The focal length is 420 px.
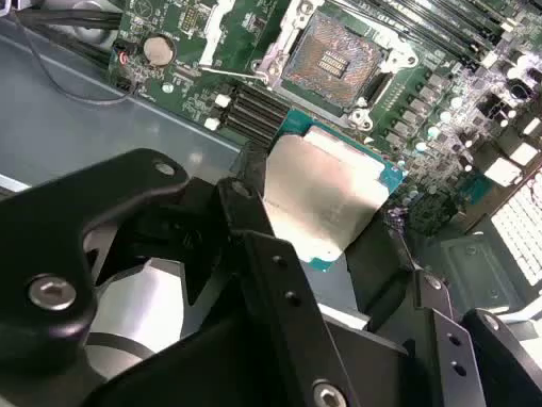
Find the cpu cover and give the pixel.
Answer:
(220, 15)

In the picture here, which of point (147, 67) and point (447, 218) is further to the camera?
point (447, 218)

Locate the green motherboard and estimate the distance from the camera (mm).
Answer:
(186,7), 289 mm

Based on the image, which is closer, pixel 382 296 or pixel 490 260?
pixel 382 296

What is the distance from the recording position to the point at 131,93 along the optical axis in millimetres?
320

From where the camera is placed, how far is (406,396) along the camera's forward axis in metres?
0.077

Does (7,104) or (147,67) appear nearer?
(7,104)

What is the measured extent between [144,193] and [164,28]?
24.1cm

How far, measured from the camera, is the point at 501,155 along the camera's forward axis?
1.010 ft

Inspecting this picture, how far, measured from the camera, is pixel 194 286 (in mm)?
104

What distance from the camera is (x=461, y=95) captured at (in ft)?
1.014

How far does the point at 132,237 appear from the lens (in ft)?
0.326

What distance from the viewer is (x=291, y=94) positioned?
0.316 meters

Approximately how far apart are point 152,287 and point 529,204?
0.336 metres

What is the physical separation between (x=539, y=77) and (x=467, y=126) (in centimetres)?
5.6

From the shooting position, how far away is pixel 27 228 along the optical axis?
72mm

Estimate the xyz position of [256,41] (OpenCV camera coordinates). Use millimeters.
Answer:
(-10, -113, 298)

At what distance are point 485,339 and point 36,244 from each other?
10.3 centimetres

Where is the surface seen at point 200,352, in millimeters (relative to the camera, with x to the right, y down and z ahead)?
(-12, 25, 70)
